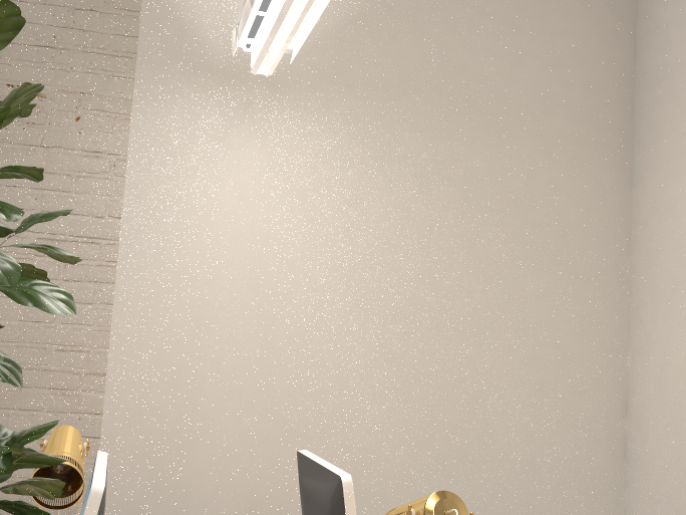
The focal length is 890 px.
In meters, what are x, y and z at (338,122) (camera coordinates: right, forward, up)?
(-0.02, 3.35, 0.51)

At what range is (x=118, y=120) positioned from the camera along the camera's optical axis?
3.14m

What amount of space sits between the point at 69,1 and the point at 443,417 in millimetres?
2044

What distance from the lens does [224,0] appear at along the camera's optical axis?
3.28 m

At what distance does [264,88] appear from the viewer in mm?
3289

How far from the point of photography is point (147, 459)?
3060 mm

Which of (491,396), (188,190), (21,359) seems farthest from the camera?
(491,396)

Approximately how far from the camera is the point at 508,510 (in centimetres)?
337

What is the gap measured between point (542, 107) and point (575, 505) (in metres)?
1.53

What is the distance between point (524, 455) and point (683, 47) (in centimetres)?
162

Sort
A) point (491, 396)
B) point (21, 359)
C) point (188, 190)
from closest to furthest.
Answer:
point (21, 359) < point (188, 190) < point (491, 396)

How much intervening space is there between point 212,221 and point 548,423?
148 centimetres

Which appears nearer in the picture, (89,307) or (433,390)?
(89,307)

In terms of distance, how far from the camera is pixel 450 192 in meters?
3.43

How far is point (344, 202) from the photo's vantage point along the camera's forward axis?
10.9ft

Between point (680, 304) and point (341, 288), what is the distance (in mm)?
1202

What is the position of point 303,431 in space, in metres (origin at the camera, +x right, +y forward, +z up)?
(-0.14, 3.20, -0.62)

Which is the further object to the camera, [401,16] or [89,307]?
[401,16]

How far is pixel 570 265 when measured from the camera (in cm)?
353

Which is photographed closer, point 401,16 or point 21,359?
point 21,359

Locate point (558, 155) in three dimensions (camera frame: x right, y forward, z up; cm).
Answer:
(84, 356, 40)

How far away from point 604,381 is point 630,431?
205 mm

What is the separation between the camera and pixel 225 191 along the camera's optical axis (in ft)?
10.6
